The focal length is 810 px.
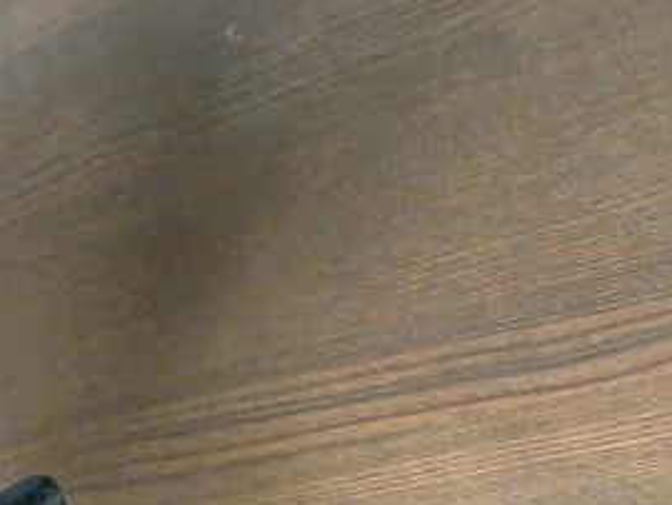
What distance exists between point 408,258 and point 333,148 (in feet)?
0.23

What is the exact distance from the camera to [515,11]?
368 millimetres

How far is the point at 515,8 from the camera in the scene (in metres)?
0.37

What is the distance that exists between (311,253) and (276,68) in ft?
0.33

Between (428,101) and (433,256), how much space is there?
0.246 ft

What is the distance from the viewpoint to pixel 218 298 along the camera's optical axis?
16.95 inches

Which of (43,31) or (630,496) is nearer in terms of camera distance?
(630,496)

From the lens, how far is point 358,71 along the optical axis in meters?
0.41

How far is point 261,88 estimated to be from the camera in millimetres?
436

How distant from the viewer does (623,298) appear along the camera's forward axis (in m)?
0.33

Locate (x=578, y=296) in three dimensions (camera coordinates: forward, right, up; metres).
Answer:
(0.337, 0.104, -0.019)

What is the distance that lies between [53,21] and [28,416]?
0.765 feet

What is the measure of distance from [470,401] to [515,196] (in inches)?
3.67

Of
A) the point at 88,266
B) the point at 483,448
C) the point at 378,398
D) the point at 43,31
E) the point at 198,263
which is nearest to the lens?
the point at 483,448

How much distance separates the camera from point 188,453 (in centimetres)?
42.7

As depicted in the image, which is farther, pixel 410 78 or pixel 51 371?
pixel 51 371

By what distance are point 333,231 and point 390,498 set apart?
12.9 centimetres

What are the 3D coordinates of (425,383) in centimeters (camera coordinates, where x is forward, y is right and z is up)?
(36.7, 4.2, -5.9)

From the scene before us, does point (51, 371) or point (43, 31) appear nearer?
point (51, 371)

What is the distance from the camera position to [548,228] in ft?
1.14

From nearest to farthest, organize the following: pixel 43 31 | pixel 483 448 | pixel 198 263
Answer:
pixel 483 448, pixel 198 263, pixel 43 31

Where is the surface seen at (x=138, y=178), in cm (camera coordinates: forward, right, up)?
(46.9, -10.5, 4.1)

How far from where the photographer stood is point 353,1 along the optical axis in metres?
0.41
